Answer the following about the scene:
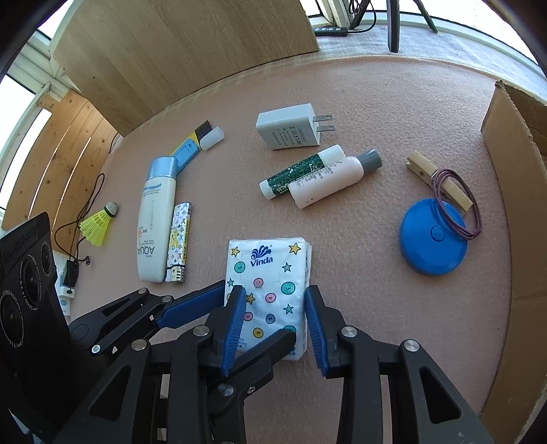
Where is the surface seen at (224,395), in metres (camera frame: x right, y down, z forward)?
(-0.020, 0.062, 0.064)

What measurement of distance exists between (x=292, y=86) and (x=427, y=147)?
0.560 feet

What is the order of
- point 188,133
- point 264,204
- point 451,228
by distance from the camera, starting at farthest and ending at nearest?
point 188,133 > point 264,204 > point 451,228

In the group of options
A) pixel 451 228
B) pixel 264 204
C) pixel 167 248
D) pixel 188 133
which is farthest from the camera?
pixel 188 133

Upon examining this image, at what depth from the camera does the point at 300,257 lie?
12.1 cm

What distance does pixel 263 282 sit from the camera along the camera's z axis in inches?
4.85

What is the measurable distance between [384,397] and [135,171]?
450mm

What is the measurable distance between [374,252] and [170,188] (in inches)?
8.22

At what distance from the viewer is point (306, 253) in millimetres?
122

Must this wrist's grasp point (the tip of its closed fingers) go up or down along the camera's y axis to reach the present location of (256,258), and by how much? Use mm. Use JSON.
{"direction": "up", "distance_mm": 23}

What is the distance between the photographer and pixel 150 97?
32.7cm

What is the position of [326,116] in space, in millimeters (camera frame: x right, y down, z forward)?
(42, -98, 148)

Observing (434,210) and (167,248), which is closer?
(434,210)

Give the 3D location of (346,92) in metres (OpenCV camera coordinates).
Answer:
(0.075, -0.152, 0.175)

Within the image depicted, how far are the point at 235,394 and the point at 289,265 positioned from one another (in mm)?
76

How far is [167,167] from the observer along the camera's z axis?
21.1 centimetres

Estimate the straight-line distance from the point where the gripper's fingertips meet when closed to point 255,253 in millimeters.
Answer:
29

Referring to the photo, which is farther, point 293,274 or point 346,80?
point 346,80

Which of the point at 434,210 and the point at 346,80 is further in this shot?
the point at 346,80

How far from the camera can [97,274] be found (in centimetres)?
28.4

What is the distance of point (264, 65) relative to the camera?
257mm

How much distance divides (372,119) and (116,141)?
69.7 cm

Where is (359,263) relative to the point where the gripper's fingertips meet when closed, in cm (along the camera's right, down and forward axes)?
(5.5, -1.9, 0.1)

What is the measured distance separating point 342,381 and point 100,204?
0.544 m

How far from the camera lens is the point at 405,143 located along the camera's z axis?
0.449 feet

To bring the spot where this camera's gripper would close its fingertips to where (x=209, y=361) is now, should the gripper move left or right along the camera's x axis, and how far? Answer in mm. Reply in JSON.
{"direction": "left", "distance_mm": 25}

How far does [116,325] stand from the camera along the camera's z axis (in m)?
0.100
